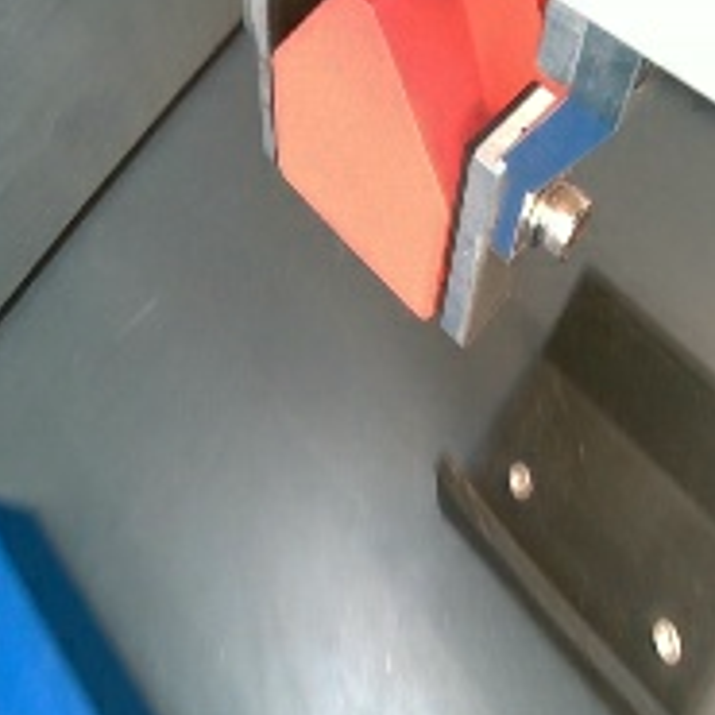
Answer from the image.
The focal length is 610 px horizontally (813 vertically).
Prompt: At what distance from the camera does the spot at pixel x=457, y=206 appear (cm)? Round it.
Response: About 12 cm.

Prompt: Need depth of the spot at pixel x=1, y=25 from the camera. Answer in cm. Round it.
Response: About 33 cm.

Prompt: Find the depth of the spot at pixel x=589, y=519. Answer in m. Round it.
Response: About 0.28 m.

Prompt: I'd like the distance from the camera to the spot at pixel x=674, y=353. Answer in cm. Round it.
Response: About 26 cm.

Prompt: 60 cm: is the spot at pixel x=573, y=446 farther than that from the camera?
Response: No.

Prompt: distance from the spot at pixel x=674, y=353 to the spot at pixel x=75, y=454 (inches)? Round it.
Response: About 12 in.

